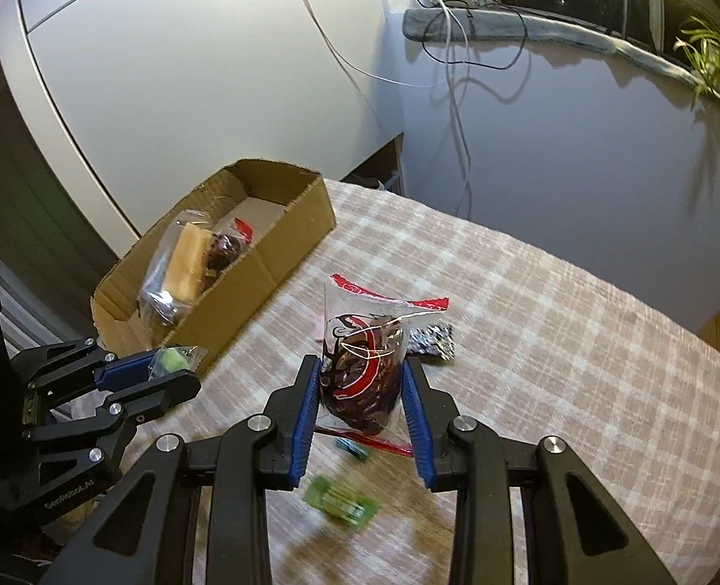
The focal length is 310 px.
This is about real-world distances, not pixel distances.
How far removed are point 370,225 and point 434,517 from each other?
0.873 feet

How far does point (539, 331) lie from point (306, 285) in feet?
0.673

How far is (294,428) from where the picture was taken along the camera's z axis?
0.076 meters

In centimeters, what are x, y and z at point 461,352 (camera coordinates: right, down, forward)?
(7.4, 4.4, 21.2)

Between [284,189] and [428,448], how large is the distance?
32.8 cm

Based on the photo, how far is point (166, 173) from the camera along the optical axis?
12.62 inches

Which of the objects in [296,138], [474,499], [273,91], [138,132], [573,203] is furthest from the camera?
[573,203]

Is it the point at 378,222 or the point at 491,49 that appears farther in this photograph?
the point at 491,49

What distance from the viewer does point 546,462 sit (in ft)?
0.185

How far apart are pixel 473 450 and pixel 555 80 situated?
61.1cm

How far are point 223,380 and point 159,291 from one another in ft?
0.298

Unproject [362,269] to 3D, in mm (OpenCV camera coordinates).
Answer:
(2, -21, 276)

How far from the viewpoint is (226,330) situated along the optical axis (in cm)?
24.3

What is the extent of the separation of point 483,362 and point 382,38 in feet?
2.136

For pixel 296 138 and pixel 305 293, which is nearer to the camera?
pixel 305 293

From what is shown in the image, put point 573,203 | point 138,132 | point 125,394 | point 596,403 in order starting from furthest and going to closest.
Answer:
1. point 573,203
2. point 138,132
3. point 596,403
4. point 125,394

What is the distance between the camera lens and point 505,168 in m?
0.585

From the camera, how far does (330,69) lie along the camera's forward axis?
442 millimetres

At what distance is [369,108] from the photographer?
1.857 ft

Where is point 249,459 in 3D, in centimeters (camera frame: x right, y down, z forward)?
(-2.6, 4.0, 6.2)

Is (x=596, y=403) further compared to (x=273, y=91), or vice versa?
(x=273, y=91)

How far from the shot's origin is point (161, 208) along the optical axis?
33.7cm

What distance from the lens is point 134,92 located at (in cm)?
22.8
